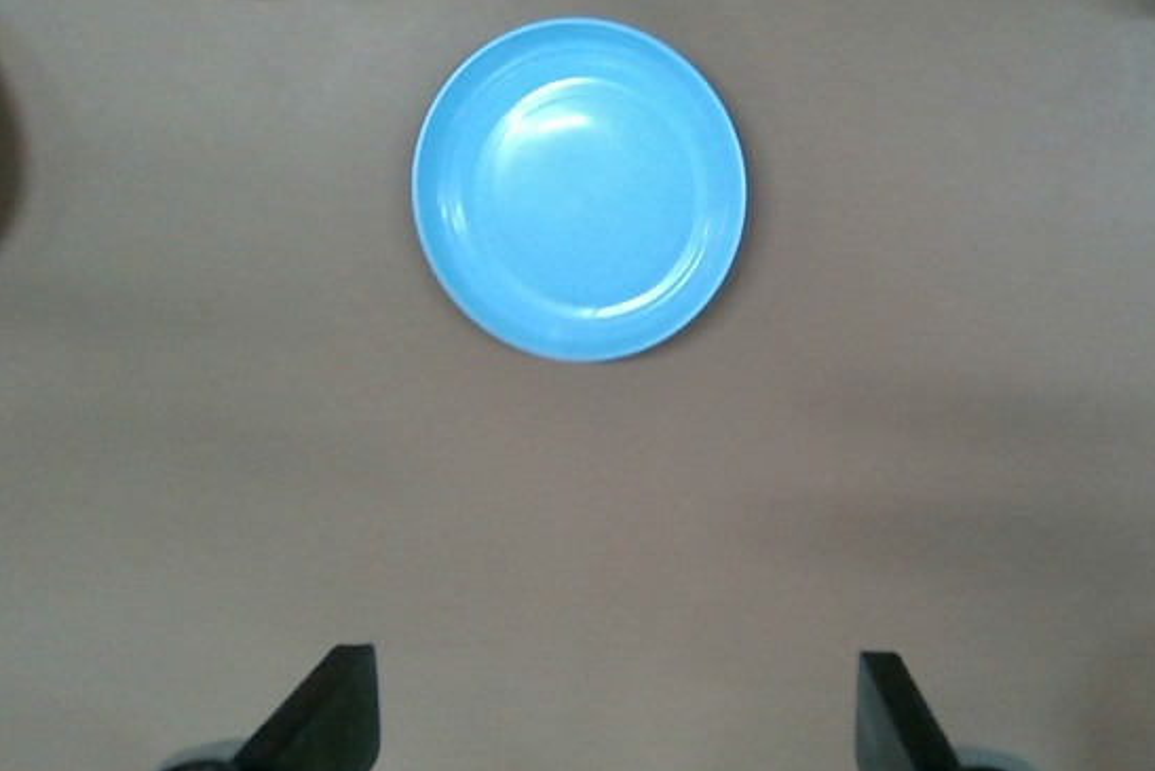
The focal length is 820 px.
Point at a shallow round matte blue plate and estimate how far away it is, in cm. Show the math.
Location: (577, 178)
Edge pixels: (578, 20), (578, 360)
Size in the image = 360 - 20 = 340 px
Real size ≈ 20.2 cm
Depth = focal length × real size / size in the image = 820 × 20.2 / 340 = 48.7 cm
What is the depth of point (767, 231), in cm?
50.9
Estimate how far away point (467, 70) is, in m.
0.478
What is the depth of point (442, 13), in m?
0.489
